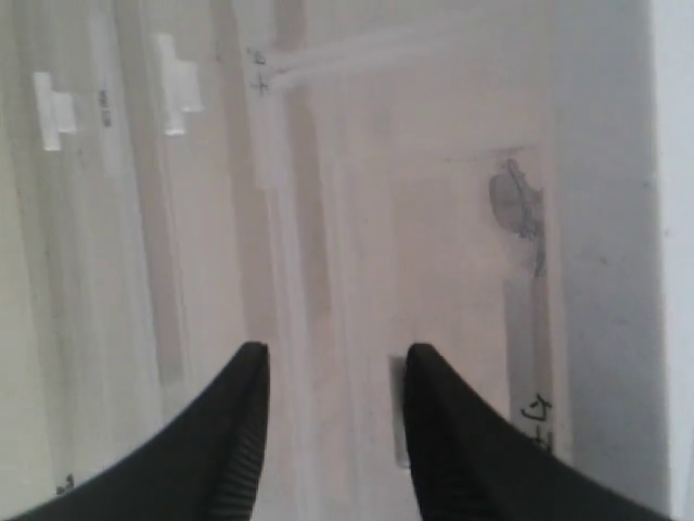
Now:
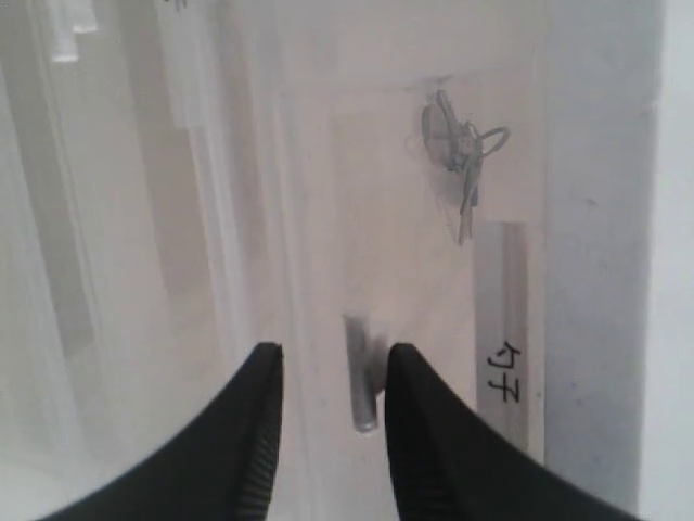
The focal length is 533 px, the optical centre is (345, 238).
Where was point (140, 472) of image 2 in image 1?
on the gripper
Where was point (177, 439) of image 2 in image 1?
on the gripper
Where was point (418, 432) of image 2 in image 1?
on the gripper
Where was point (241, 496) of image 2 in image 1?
on the gripper
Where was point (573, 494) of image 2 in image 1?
on the gripper
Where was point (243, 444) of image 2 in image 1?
on the gripper
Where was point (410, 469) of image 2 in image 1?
on the gripper
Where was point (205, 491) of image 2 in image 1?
on the gripper
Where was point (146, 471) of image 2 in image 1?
on the gripper
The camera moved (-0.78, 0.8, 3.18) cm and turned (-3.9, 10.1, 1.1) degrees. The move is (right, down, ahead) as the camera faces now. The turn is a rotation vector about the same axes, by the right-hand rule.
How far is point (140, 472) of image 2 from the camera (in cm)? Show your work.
In image 1: it moves with the camera, so can't triangulate
Depth ≈ 6.9 cm
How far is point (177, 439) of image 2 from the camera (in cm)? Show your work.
In image 1: it moves with the camera, so can't triangulate
Depth ≈ 7.8 cm
